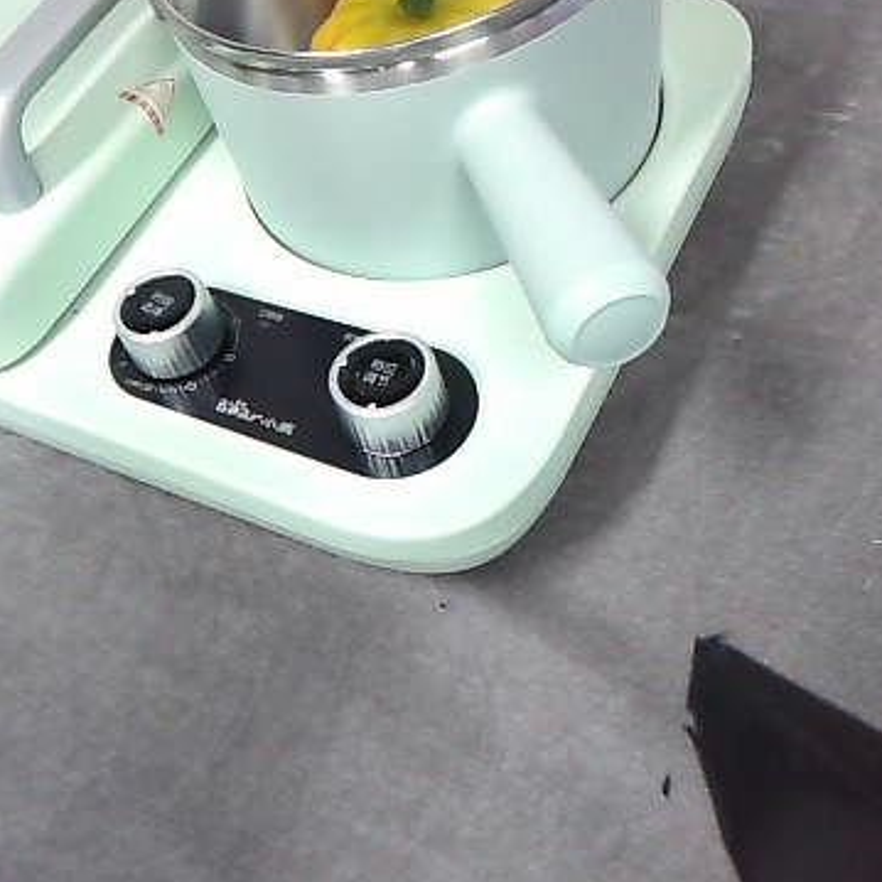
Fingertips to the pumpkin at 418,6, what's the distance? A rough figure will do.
About 29 centimeters.

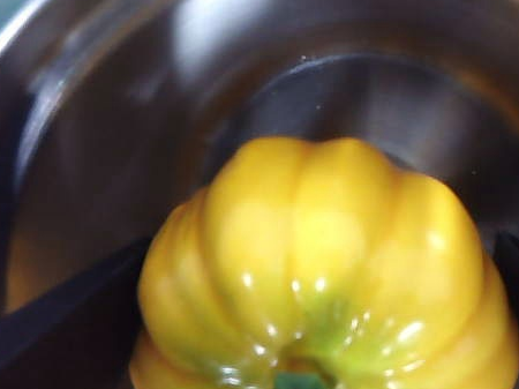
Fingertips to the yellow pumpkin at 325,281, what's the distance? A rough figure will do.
About 4 centimeters.

